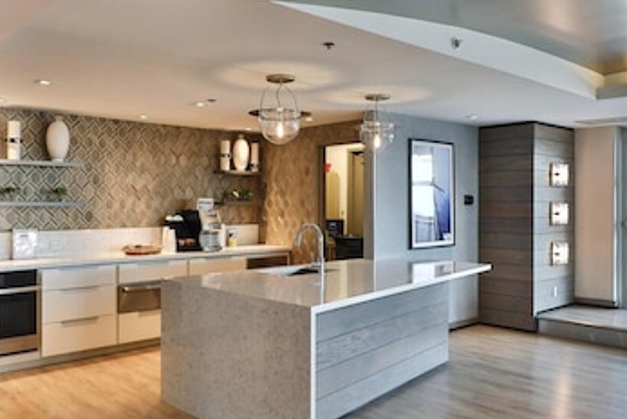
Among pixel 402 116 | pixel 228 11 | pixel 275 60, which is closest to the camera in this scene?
pixel 228 11

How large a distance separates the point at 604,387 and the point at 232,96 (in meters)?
3.73

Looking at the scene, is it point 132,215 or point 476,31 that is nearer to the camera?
point 476,31

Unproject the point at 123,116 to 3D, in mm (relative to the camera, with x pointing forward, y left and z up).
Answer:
(5888, 1915, 929)

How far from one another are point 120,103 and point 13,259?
1.74 m

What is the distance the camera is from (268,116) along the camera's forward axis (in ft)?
12.8

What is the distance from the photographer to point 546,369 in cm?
517

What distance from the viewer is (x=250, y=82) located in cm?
426

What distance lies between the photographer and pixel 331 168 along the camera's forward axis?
7.00 m

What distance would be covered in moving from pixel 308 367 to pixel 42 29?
2180mm

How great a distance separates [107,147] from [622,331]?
18.0 ft

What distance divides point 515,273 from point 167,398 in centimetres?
428

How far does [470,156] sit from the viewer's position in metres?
7.04

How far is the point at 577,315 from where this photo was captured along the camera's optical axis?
664cm

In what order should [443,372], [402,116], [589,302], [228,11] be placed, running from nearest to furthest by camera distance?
[228,11] → [443,372] → [402,116] → [589,302]

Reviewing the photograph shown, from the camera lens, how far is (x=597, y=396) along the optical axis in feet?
14.6

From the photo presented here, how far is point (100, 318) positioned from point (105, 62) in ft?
8.51

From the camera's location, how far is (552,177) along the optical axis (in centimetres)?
691

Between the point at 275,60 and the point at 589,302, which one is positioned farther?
the point at 589,302

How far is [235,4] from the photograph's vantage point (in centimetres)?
268

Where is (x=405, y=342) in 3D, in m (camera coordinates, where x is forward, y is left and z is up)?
(4.64, -0.72, -1.05)

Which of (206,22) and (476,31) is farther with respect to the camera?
(476,31)

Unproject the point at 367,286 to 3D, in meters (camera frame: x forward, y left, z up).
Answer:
(3.76, -0.34, -0.49)
